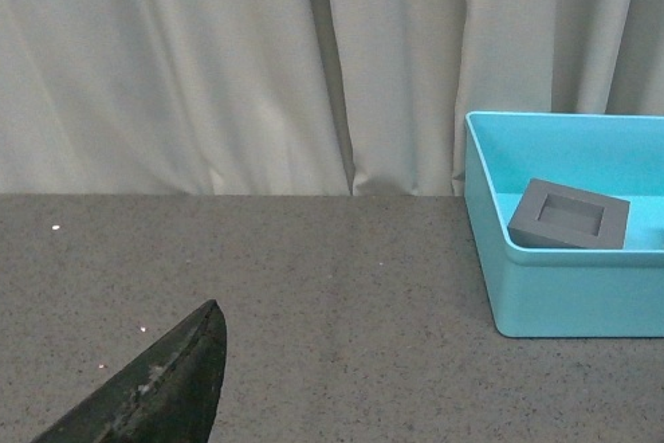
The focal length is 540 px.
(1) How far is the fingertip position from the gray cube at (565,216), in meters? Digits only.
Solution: 0.397
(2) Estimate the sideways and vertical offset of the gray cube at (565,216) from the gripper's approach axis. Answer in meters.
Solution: right 0.145, then down 0.171
